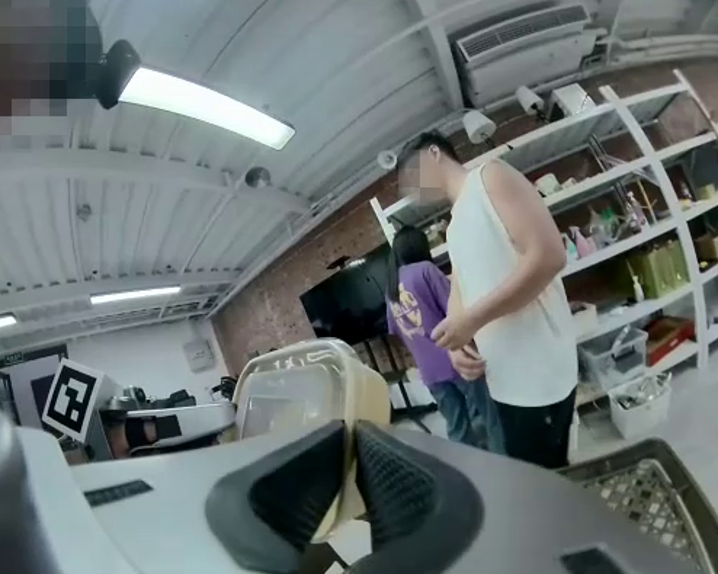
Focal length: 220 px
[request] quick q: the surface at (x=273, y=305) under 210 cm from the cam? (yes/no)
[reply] no
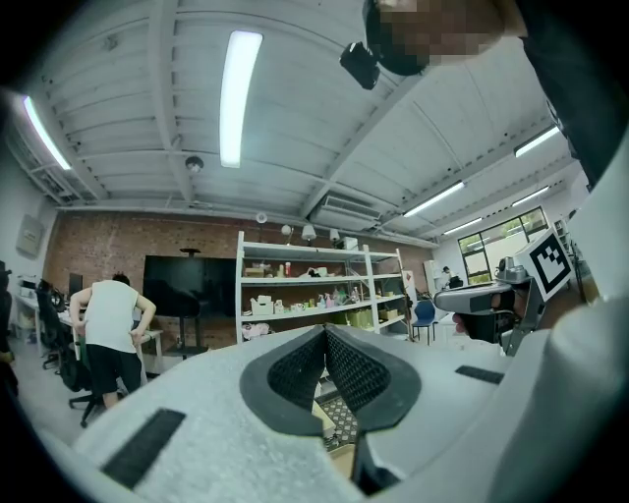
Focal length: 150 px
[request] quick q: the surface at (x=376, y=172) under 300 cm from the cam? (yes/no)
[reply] yes
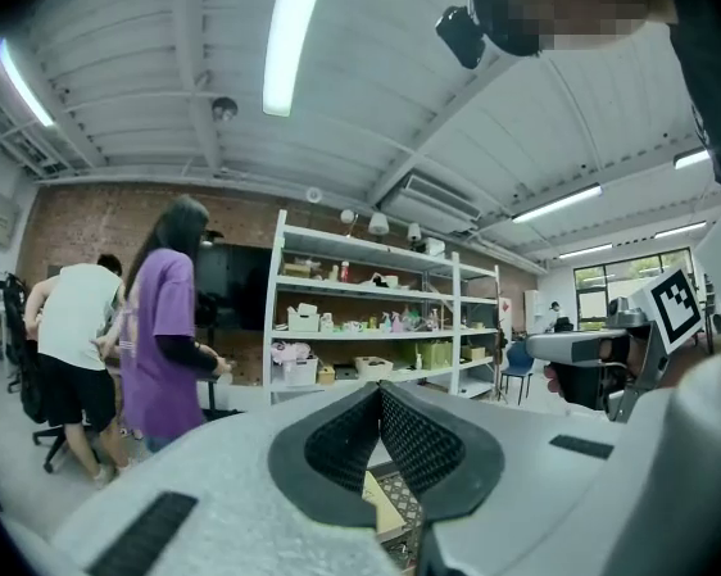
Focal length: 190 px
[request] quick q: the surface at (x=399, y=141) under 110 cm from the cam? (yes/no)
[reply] no
